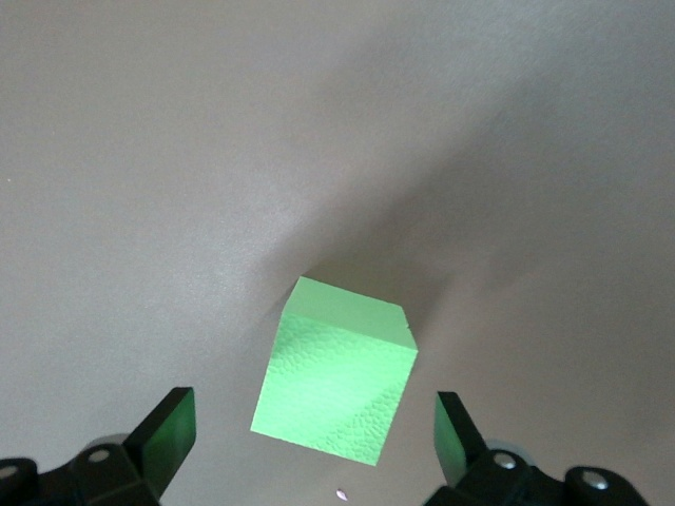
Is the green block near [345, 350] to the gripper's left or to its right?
Right
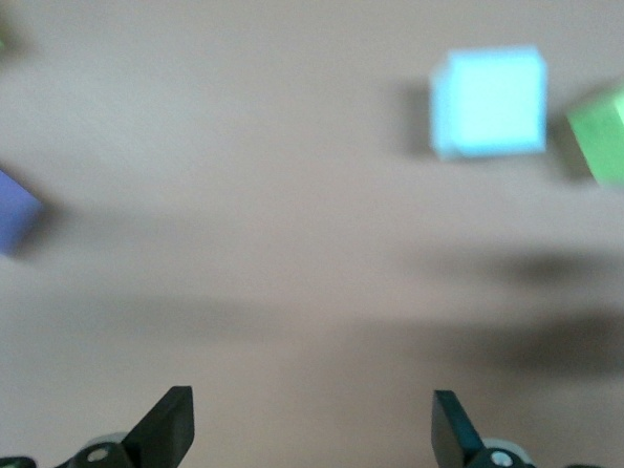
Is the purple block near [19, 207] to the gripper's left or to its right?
Left
